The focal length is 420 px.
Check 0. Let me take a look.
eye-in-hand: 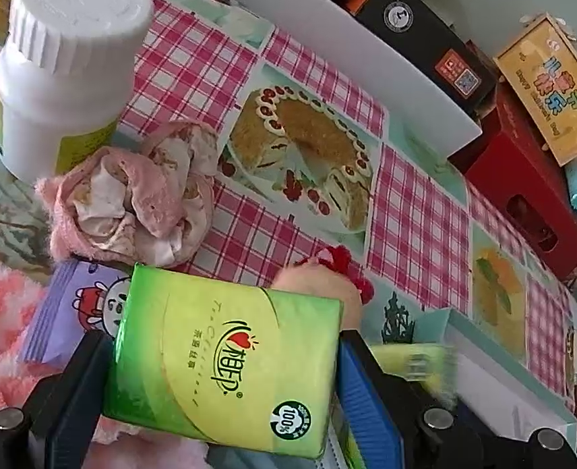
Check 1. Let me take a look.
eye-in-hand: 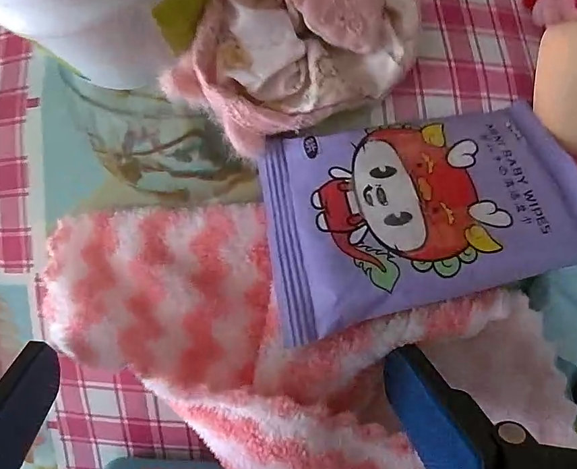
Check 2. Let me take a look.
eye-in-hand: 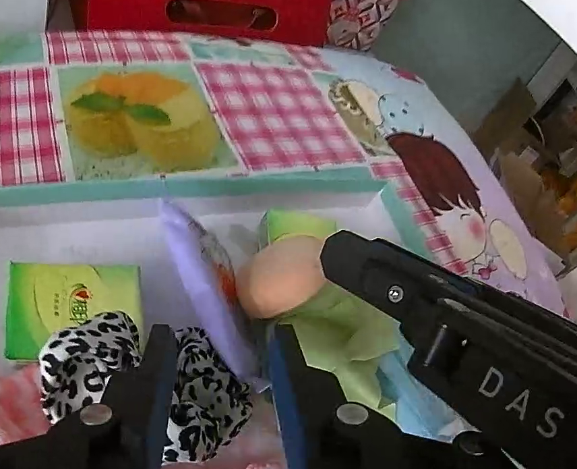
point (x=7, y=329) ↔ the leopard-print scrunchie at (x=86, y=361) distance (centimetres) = 5.5
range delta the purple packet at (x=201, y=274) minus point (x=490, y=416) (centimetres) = 9.5
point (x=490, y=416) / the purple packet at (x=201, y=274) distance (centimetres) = 12.5
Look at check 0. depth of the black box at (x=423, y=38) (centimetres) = 36.7
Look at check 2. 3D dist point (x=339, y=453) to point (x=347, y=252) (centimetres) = 8.1
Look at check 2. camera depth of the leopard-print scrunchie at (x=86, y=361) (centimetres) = 11.9
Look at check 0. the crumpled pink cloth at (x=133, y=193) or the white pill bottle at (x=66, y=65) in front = white pill bottle
